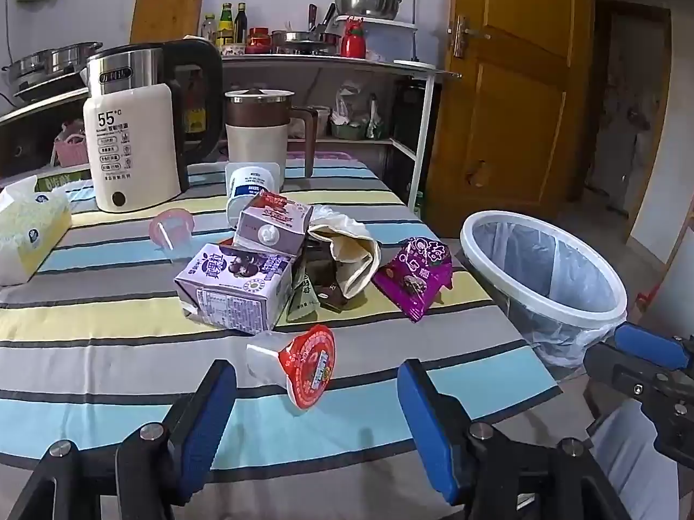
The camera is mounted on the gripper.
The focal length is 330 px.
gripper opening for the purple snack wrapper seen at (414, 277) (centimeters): 4.4
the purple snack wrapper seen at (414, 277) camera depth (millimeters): 252
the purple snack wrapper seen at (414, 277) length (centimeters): 6.4
